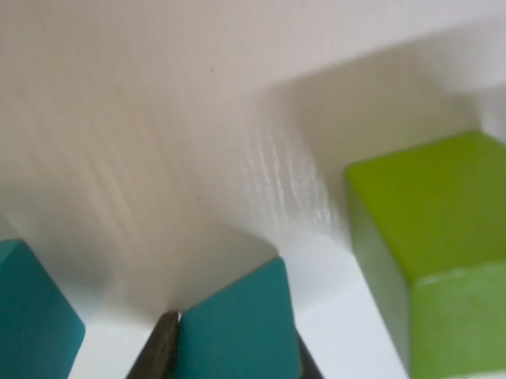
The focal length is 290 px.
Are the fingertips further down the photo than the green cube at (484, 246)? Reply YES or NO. YES.
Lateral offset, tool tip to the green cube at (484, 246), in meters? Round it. right by 0.04
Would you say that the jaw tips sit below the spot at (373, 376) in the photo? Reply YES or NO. NO.
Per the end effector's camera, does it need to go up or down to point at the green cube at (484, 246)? up
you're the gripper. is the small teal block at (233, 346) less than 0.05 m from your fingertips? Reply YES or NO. YES.
